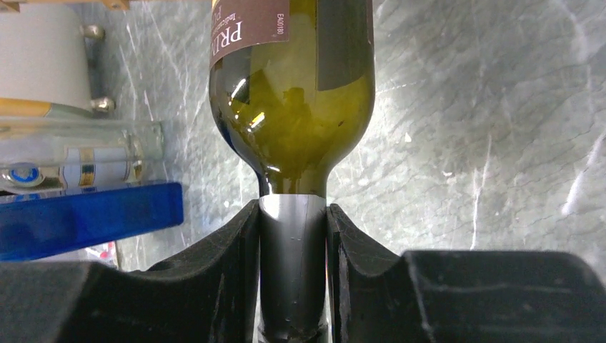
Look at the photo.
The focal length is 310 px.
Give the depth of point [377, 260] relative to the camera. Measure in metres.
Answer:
Roughly 0.08 m.
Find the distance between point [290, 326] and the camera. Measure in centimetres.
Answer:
Estimated at 12 cm.
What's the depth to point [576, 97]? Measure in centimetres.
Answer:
Roughly 16 cm.
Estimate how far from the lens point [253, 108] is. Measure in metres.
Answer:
About 0.13 m.
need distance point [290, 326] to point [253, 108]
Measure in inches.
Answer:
Looks like 3 in.
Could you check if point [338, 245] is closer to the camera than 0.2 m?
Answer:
yes
